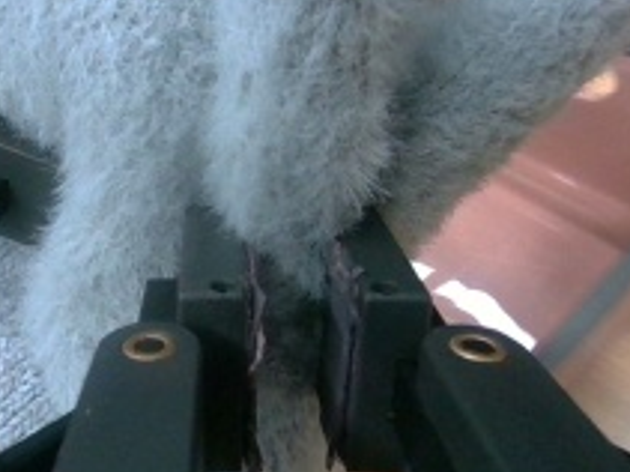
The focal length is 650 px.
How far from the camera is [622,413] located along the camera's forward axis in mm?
264

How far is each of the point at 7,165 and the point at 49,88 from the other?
16mm

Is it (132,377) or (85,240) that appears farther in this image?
(85,240)

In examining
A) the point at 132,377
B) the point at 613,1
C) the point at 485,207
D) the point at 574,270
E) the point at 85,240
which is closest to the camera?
the point at 132,377

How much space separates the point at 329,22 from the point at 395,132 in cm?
2.4

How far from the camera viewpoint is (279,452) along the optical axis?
0.097m

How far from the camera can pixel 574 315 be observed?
0.650 feet

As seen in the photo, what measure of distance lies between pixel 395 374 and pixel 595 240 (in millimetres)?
250

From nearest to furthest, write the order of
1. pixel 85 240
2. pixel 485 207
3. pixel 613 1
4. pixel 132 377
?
pixel 132 377
pixel 613 1
pixel 85 240
pixel 485 207

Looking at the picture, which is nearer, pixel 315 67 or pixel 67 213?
pixel 315 67

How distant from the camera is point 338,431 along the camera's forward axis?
8.7 centimetres

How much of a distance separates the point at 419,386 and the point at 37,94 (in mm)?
83

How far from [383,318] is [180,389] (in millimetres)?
26

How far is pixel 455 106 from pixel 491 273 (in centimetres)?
22.1

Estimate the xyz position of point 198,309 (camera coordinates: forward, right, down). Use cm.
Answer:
(7.6, -1.4, 0.9)

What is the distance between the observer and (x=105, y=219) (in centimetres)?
11.1

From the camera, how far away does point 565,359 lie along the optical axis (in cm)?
20.0

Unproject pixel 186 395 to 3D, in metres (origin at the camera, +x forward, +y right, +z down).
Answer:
(0.064, -0.013, 0.016)

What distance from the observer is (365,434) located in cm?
8.4

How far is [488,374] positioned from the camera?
71 mm

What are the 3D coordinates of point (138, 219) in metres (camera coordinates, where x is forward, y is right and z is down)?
(0.109, -0.030, -0.003)

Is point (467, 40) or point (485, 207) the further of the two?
point (485, 207)

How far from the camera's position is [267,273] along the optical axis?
9.2cm
